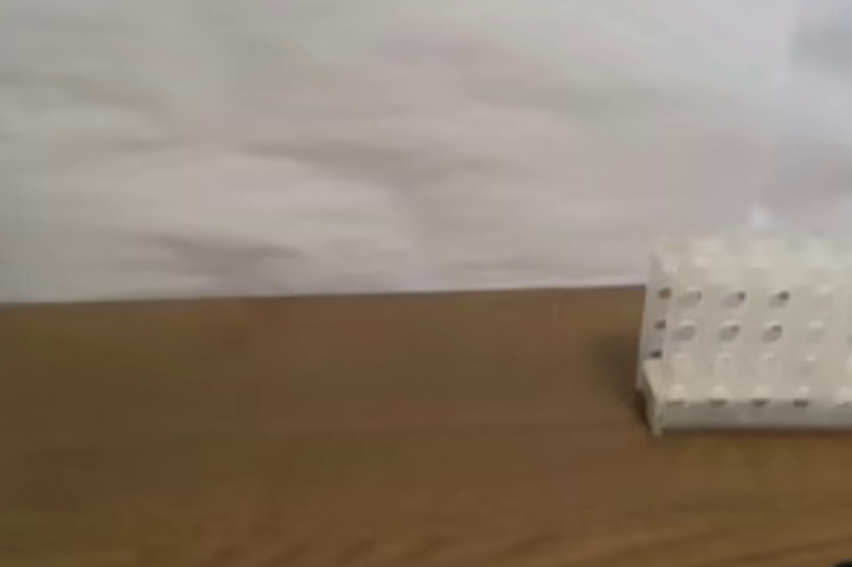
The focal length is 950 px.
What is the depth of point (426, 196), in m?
0.641
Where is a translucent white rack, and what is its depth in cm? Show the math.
Position in the image: (809, 332)
Edge pixels: (837, 424), (839, 241)
Span in the image = √((839 − 837)² + (424 − 241)²) = 183 px
True span ≈ 9.7 cm
Depth = focal length × true span ÷ span in the image = 950 × 9.7 ÷ 183 = 50.4 cm
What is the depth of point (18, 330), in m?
0.626
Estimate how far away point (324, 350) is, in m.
0.593
